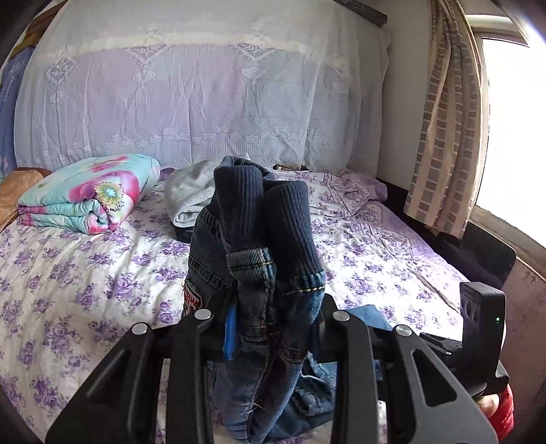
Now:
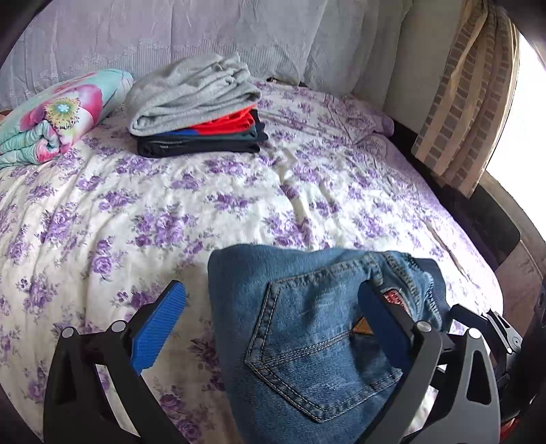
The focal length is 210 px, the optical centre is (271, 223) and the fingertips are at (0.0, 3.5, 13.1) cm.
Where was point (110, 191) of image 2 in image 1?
[162, 268]
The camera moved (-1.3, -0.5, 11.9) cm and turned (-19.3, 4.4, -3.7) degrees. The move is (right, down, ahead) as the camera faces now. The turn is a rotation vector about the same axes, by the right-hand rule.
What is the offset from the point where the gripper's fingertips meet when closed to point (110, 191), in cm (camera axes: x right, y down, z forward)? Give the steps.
Same point in image 1: (162, 268)
Lens distortion: too large to triangulate
Depth by eye ≈ 22.8 cm
Right of the camera ≈ -22.4 cm
Down from the camera ≈ -4.5 cm
Offset = (right, down, depth) - fingertips = (-22.4, -4.5, 22.8) - (0.0, 3.5, 13.1) = (-22.4, -8.0, 9.7) cm
Between the fingers? no
